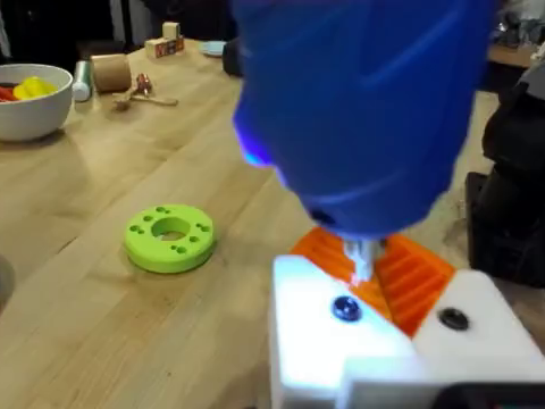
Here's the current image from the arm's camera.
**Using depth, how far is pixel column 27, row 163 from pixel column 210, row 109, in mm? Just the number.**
295

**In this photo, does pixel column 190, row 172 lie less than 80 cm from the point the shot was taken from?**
Yes.

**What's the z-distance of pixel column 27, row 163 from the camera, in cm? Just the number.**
51.5

